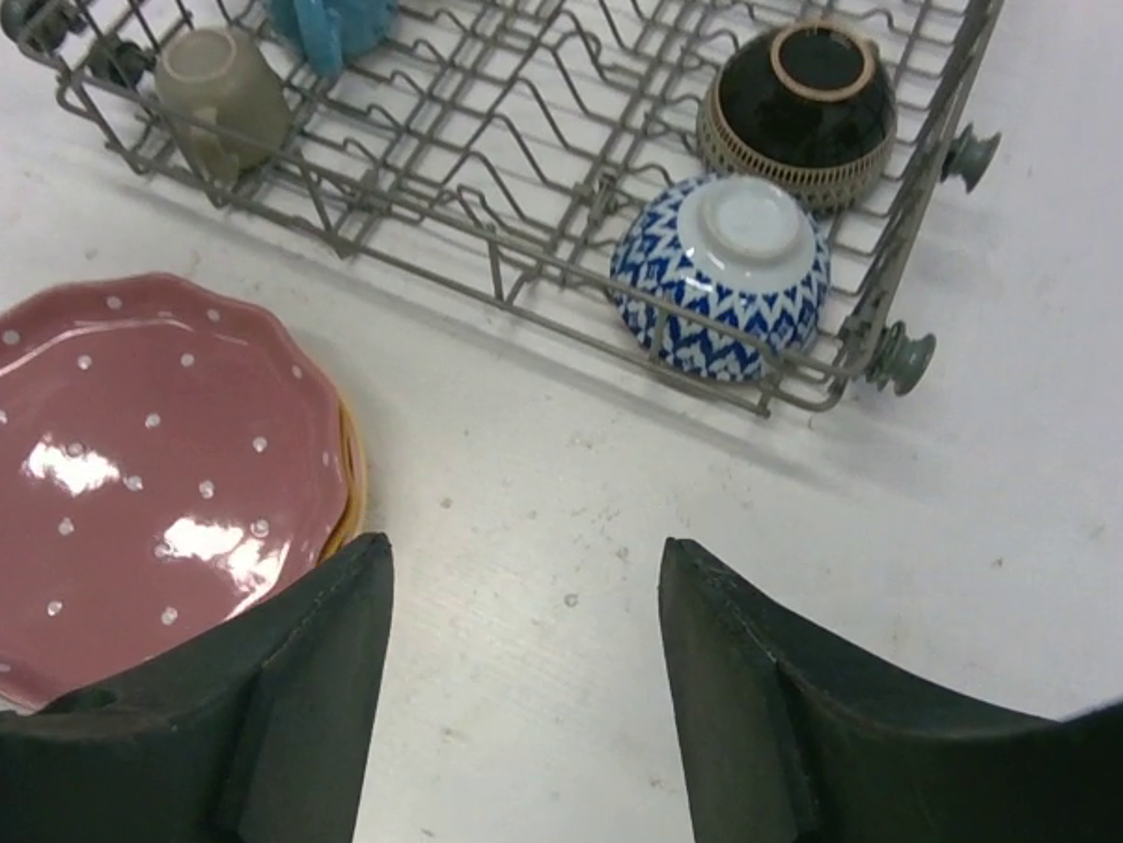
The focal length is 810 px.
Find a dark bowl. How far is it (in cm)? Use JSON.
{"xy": [799, 103], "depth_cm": 41.6}
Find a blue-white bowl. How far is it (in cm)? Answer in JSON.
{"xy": [722, 250], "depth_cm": 37.8}
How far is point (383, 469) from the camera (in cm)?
41.4
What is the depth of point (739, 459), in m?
0.41
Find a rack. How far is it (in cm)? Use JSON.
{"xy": [471, 166], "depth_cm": 48.2}
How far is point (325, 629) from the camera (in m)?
0.10
